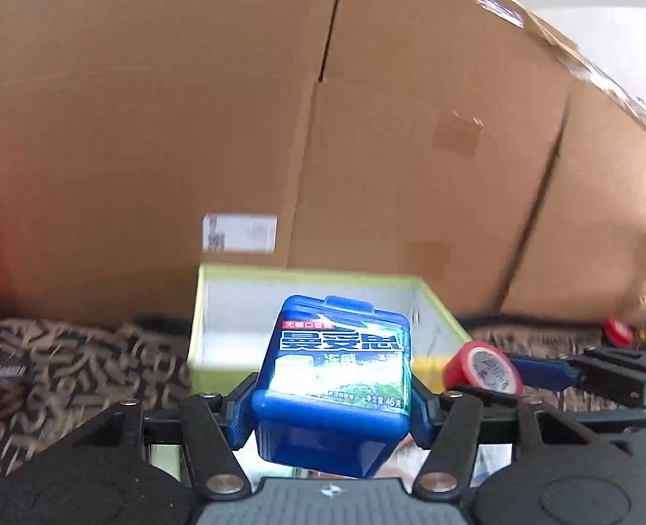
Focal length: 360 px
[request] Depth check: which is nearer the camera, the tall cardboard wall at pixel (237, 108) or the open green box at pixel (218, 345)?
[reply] the tall cardboard wall
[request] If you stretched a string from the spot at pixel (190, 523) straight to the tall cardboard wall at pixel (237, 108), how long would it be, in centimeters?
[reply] 34.6 centimeters
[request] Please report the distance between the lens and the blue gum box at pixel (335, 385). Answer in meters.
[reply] 0.109 meters
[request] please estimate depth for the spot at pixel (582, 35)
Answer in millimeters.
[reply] 424 millimeters
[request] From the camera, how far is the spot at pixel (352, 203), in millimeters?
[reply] 398 millimeters
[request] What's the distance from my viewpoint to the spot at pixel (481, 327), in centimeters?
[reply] 52.6 centimeters
